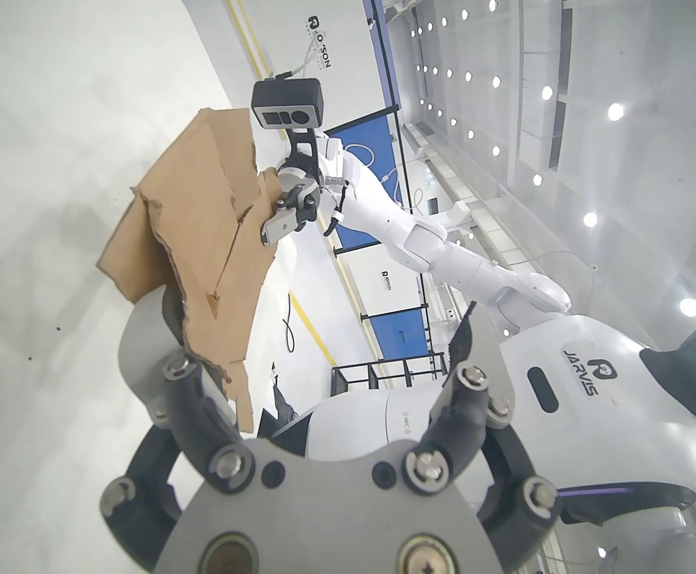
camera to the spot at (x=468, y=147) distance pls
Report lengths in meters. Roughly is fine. 5.81
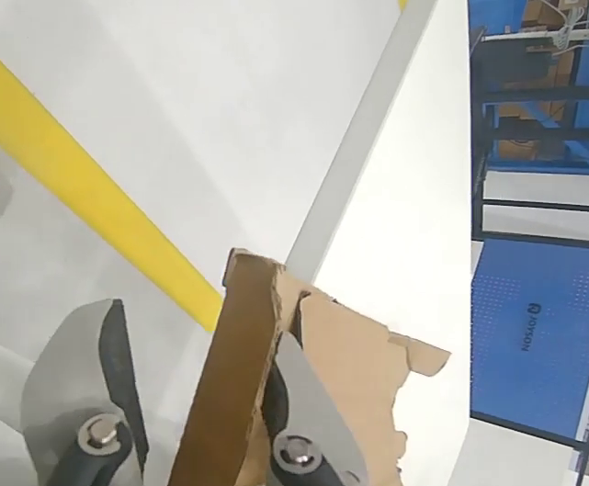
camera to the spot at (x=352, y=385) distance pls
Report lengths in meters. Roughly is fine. 0.19
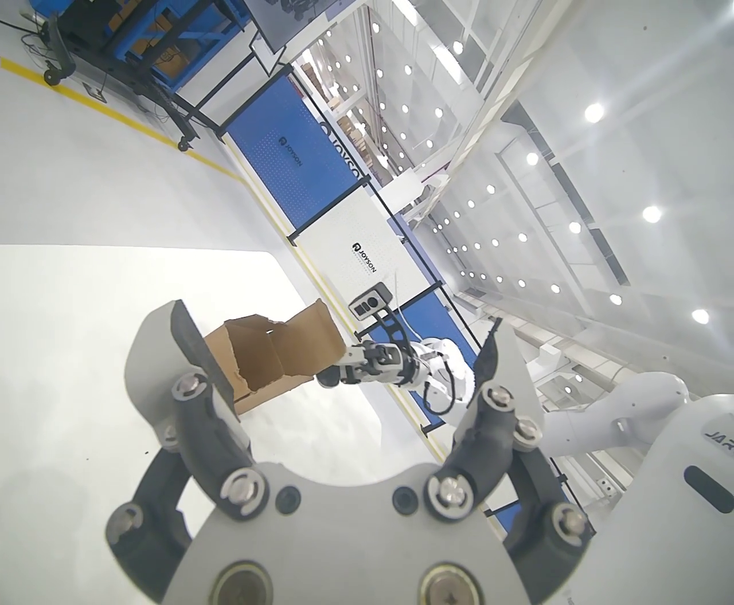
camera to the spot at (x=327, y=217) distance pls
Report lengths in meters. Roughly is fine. 3.11
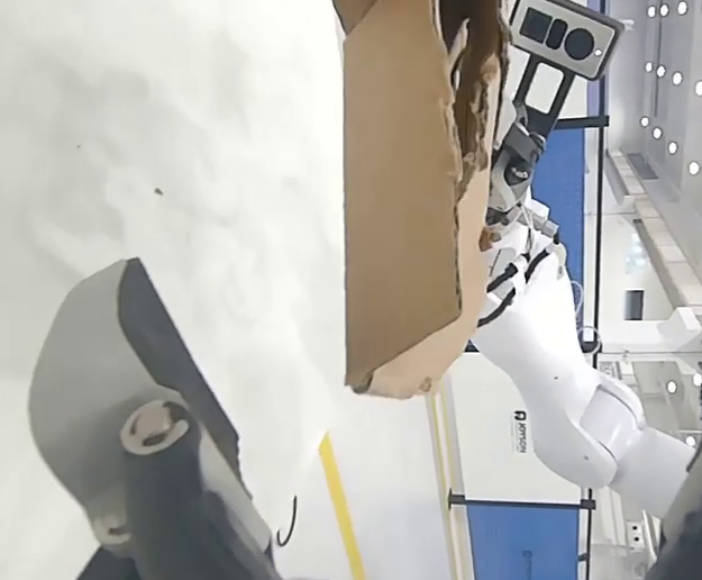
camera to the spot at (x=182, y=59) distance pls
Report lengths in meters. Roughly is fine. 0.37
